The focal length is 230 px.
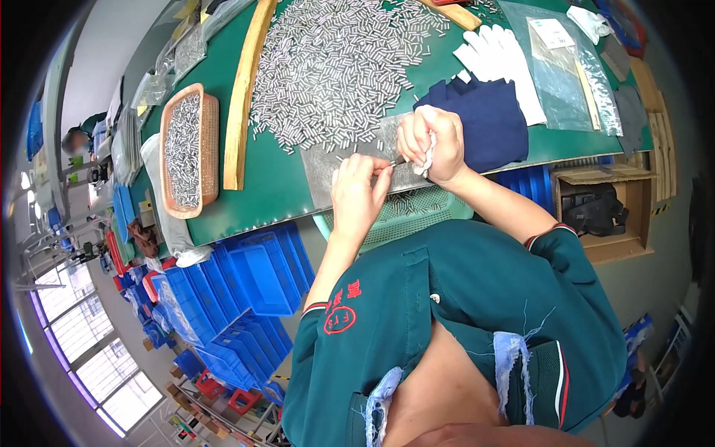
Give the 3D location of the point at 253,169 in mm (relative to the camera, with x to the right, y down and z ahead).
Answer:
(-204, -116, 397)

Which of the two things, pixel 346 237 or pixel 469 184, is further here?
pixel 346 237

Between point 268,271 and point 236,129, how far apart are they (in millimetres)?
845

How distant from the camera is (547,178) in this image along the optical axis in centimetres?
42.8

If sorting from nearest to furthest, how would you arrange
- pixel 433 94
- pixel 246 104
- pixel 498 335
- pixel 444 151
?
pixel 498 335 < pixel 444 151 < pixel 433 94 < pixel 246 104

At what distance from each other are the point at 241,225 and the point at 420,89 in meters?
0.420

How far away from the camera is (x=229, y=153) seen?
376 millimetres

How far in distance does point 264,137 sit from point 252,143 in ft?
0.110

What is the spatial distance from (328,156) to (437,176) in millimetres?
179

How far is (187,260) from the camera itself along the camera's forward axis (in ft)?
1.674

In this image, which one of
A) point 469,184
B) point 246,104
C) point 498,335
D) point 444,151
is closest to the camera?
point 498,335

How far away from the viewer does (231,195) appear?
0.430 m

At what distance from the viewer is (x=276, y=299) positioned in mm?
1152

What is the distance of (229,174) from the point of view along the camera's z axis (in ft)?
1.270

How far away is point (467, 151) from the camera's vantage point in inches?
10.26

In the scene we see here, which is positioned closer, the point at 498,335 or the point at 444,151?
the point at 498,335

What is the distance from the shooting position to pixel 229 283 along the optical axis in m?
1.077

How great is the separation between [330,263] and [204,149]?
343 millimetres

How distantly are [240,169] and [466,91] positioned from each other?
1.347 feet

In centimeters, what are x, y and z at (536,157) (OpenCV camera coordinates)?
(26.5, -10.8, 25.2)

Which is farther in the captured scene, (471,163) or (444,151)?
(471,163)

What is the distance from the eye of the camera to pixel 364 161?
0.290 meters

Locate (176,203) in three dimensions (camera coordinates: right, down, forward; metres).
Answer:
(-0.468, -0.068, 0.446)
